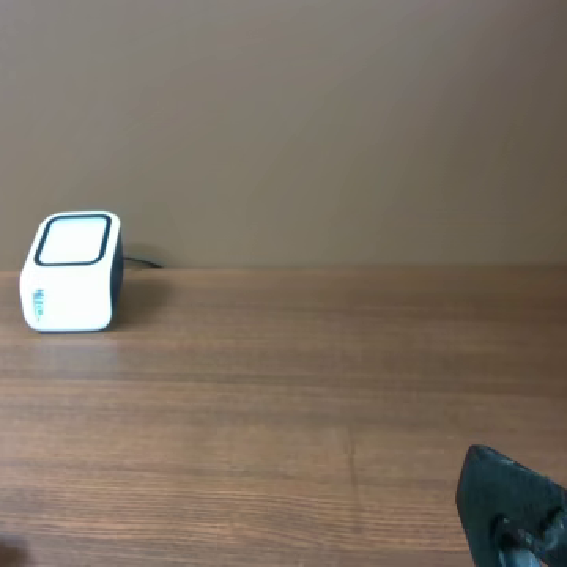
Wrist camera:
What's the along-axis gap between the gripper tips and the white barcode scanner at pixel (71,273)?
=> 38.0 cm
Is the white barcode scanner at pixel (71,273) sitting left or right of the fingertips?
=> left
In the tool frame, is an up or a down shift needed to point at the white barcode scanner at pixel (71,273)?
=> down
